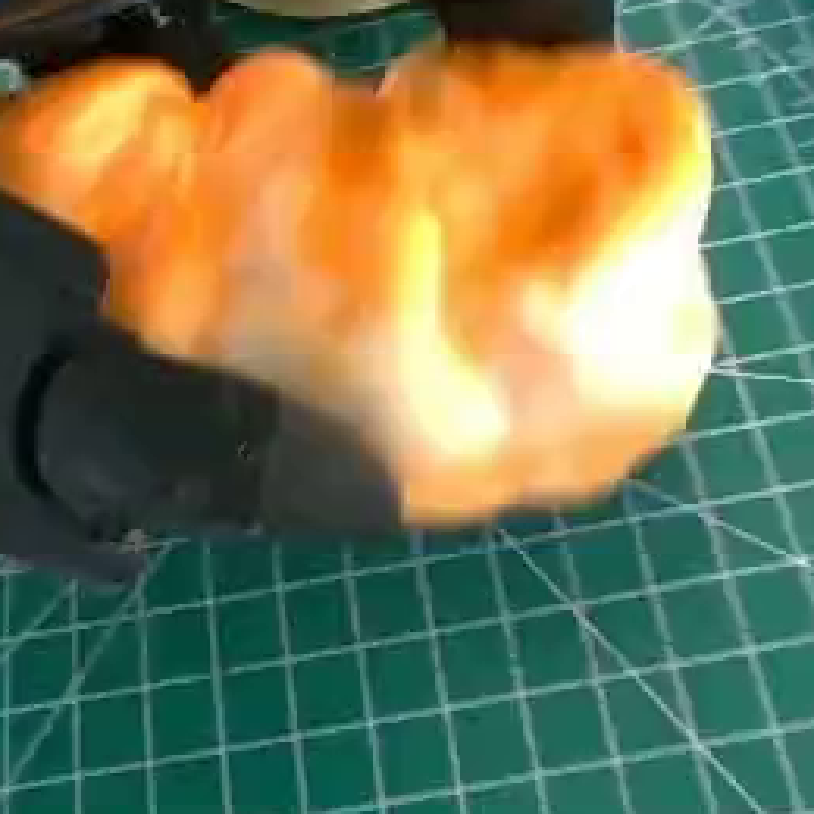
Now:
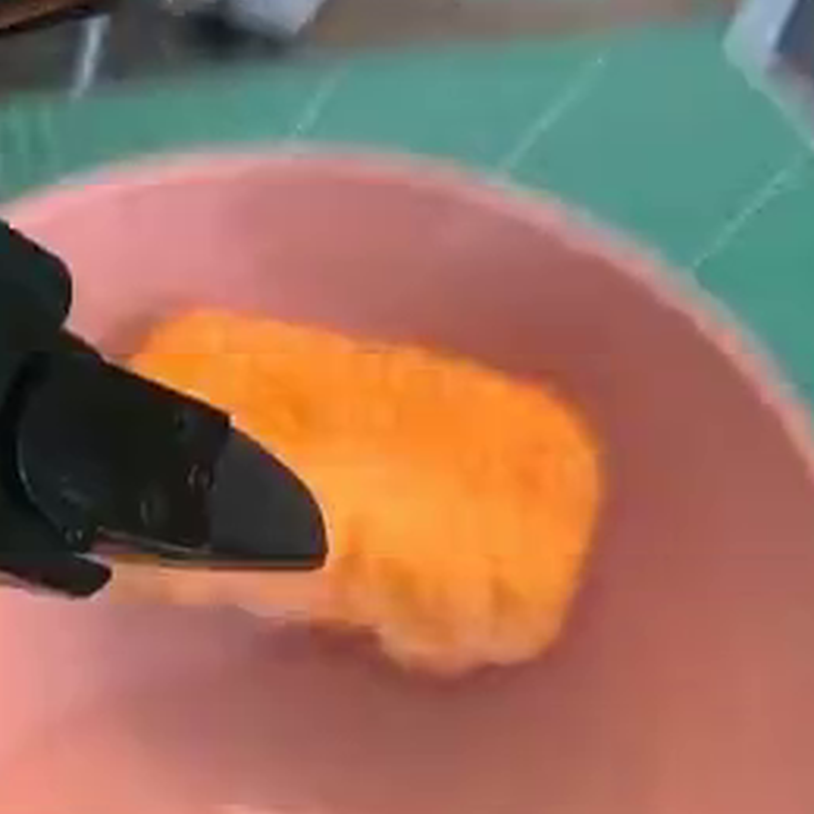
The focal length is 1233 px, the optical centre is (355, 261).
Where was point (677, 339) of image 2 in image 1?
out of view
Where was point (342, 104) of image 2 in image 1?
out of view
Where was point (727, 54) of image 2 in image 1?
out of view
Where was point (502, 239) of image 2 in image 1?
out of view
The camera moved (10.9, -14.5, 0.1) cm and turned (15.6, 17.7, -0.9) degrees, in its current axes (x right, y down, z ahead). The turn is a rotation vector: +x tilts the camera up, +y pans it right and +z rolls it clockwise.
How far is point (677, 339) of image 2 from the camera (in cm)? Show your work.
Same point in image 1: out of view, so can't triangulate
Estimated depth ≈ 27.7 cm
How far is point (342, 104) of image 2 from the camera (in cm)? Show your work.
Same point in image 1: out of view, so can't triangulate
Estimated depth ≈ 46.7 cm
